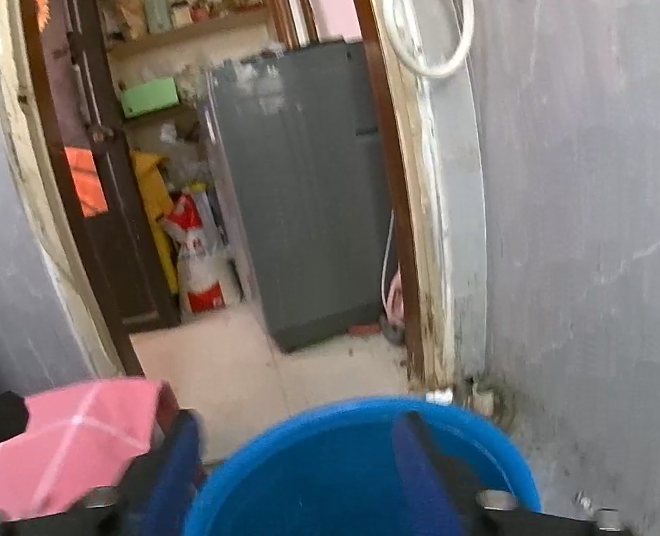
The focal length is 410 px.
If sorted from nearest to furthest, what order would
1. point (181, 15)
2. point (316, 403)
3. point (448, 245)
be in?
point (448, 245), point (316, 403), point (181, 15)

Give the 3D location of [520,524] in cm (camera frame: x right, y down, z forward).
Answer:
(3.9, 4.9, 6.4)

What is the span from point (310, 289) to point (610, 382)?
2.614ft

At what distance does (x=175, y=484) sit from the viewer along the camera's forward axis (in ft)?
0.281

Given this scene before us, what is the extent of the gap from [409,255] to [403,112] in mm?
293

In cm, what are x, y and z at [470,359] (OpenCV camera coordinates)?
(32.1, 19.9, 88.1)

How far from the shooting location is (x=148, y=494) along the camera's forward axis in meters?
0.073

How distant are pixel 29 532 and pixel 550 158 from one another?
2.201 feet

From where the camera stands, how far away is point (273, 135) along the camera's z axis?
0.970m

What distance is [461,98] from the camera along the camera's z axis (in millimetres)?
687

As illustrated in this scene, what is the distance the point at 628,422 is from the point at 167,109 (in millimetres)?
1740

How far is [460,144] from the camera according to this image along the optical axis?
715 millimetres

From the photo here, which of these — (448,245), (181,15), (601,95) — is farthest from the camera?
(181,15)

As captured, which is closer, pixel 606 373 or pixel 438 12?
pixel 606 373

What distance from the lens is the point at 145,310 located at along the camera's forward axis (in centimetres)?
142.3

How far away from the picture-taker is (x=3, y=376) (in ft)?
1.974

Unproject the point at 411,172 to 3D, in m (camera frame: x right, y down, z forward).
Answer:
(0.154, -0.179, 0.747)

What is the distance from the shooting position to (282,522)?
33.8 centimetres

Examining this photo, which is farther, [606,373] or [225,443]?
[225,443]

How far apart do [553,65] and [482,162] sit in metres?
0.276

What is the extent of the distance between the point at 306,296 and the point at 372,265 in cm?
20.5

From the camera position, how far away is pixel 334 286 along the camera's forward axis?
1.143 m

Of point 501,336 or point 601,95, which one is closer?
point 601,95
